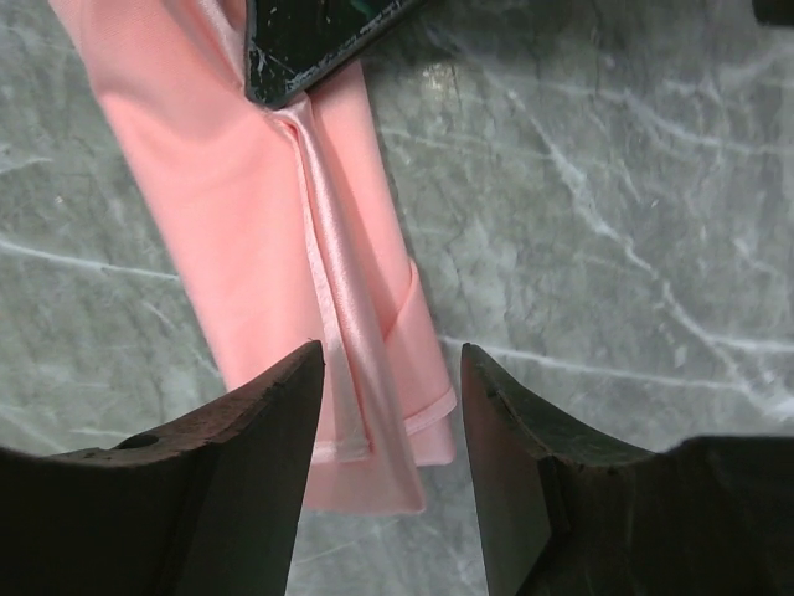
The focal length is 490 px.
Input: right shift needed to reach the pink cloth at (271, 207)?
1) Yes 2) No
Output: 2)
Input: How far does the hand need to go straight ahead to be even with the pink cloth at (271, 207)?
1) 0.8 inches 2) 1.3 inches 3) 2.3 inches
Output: 3)
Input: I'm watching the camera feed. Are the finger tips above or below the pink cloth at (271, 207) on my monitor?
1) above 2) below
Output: 2)
